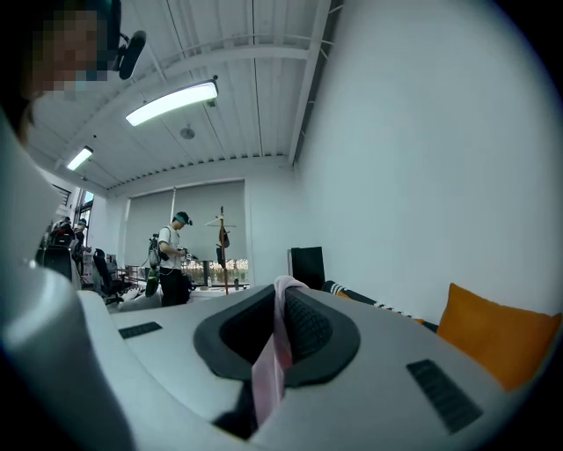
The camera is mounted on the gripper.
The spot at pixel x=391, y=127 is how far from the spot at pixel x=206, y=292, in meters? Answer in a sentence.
The distance is about 3.03 m.
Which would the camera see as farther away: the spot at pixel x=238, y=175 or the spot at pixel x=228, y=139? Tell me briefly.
Probably the spot at pixel x=238, y=175.
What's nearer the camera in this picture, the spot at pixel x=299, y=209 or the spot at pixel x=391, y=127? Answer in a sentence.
The spot at pixel x=391, y=127 sits closer.
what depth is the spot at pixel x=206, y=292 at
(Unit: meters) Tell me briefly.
Approximately 2.03 m.
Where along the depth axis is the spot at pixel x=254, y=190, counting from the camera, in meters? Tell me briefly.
About 2.48 m.
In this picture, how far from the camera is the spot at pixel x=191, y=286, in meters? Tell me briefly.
About 2.08 m from the camera.
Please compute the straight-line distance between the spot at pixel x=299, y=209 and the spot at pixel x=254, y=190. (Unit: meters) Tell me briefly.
About 0.92 m.
